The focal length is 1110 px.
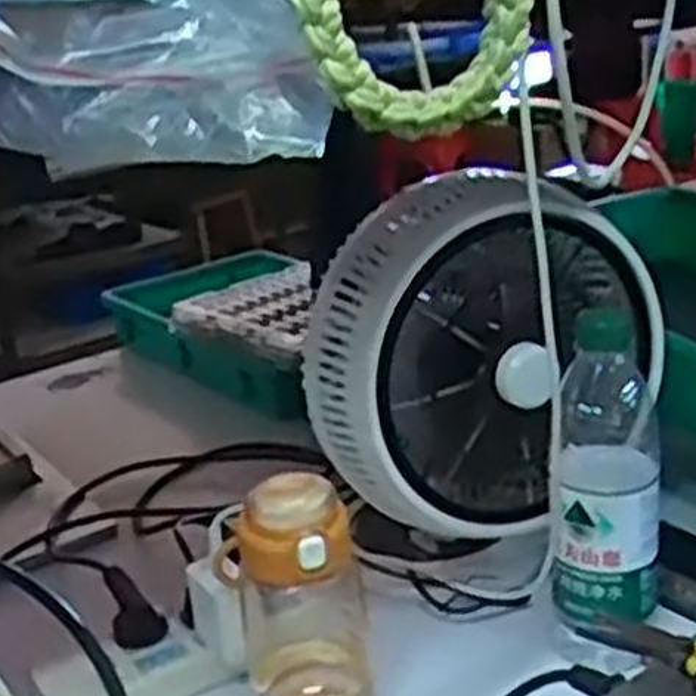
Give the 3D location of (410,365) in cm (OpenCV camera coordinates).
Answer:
(4.1, 1.2, 75.1)

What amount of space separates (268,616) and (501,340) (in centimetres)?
23.7

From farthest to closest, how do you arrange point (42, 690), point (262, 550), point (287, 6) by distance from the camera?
point (42, 690), point (262, 550), point (287, 6)

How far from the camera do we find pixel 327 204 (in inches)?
41.96

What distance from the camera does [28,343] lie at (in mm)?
2564

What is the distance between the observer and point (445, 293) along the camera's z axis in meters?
0.80

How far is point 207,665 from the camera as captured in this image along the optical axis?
710 millimetres

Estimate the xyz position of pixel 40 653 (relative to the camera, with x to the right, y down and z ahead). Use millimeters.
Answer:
(-201, 200, 720)

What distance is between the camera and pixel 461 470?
2.565ft

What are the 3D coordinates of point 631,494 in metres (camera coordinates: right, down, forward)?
(0.167, 0.086, 0.670)

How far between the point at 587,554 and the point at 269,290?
1.993 feet

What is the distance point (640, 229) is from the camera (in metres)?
1.16

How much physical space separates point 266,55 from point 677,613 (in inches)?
20.60

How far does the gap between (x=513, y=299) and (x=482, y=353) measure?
41mm

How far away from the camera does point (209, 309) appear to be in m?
1.16

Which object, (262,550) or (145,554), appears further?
(145,554)

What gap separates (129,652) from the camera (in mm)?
721

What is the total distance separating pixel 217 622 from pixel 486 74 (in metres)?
0.43

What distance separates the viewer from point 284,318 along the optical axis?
43.62 inches

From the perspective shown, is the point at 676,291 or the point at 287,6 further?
the point at 676,291

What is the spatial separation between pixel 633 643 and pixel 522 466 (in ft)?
0.69

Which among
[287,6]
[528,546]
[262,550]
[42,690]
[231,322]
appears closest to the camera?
[287,6]
